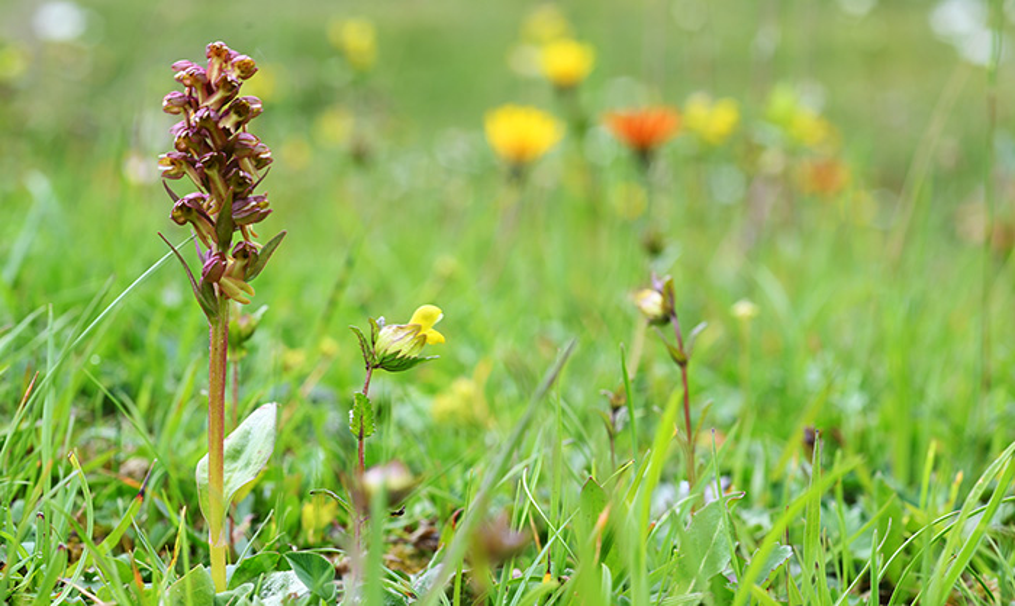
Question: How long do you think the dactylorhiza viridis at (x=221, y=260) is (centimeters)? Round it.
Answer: 12

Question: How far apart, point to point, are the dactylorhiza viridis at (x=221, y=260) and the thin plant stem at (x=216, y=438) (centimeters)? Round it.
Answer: 4

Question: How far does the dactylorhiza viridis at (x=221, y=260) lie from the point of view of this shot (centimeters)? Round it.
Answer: 26

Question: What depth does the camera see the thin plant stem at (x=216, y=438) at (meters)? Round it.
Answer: 0.26

